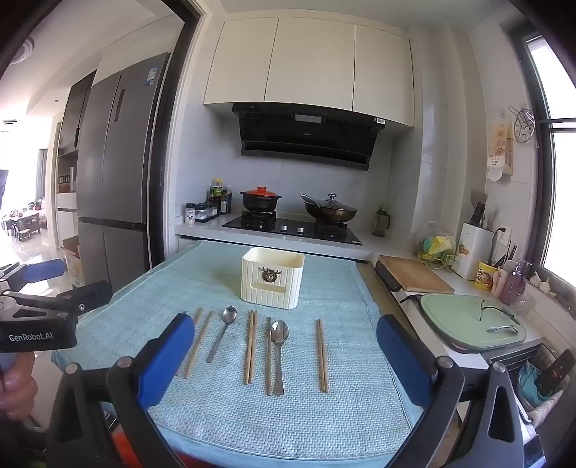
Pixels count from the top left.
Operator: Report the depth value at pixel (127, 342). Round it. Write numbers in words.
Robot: Thirty-five centimetres
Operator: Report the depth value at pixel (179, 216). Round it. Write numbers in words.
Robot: One hundred twelve centimetres
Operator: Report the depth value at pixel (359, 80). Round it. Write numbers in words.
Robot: Ninety-four centimetres
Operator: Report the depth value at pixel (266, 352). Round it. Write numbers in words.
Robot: Forty-two centimetres
